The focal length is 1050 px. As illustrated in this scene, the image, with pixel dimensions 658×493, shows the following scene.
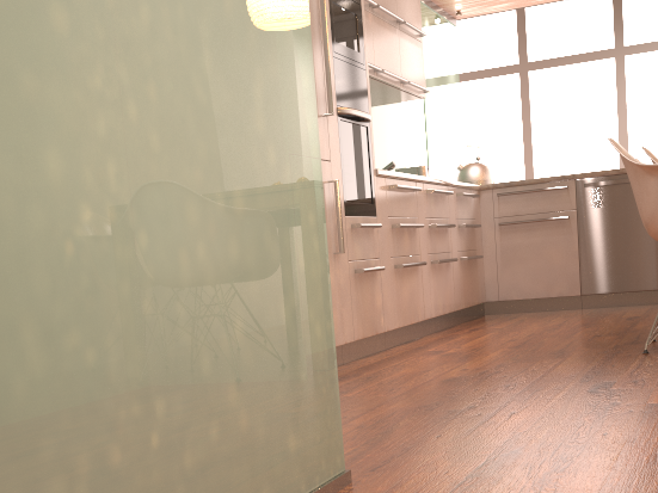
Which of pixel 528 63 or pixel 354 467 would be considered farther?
pixel 528 63

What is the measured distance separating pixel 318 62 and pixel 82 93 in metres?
3.40

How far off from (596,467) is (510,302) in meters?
5.37

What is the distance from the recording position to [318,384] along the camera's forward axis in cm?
206

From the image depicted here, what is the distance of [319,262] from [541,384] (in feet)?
5.32

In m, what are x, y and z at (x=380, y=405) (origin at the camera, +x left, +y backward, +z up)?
(-0.16, -3.32, -0.50)

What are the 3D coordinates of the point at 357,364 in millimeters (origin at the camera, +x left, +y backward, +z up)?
(-128, -4699, -525)

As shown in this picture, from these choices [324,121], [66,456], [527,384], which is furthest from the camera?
[324,121]

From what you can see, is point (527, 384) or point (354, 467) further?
point (527, 384)

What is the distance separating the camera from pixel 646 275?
715 centimetres

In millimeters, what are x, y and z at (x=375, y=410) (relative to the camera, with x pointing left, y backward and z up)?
(-144, -3218, -499)

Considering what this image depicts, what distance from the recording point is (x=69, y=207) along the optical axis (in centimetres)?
132

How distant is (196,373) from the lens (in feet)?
5.21

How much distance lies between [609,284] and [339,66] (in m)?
3.09

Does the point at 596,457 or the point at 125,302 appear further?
the point at 596,457

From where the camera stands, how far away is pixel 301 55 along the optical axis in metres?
2.12

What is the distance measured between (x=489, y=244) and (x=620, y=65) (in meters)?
5.44

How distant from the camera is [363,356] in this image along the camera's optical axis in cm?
503

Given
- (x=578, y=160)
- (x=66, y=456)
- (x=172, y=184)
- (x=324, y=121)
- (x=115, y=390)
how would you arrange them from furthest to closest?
(x=578, y=160)
(x=324, y=121)
(x=172, y=184)
(x=115, y=390)
(x=66, y=456)

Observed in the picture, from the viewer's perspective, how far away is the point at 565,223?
7336mm

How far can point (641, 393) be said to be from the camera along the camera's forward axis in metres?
3.15

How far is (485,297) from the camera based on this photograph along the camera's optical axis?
7518 mm

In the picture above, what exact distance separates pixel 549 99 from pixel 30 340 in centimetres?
1171
